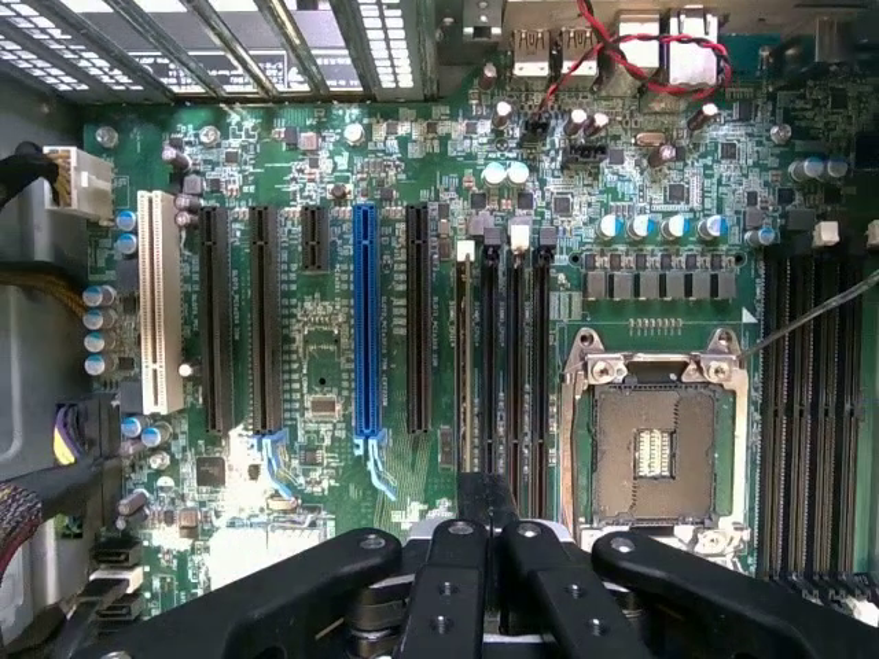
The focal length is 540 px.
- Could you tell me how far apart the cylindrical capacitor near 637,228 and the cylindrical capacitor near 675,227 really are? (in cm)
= 1.4
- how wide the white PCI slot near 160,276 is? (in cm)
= 1.4
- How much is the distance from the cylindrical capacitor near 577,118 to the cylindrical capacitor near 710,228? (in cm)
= 6.6
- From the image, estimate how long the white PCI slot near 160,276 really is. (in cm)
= 8.4
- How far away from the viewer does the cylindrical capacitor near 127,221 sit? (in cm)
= 20.7
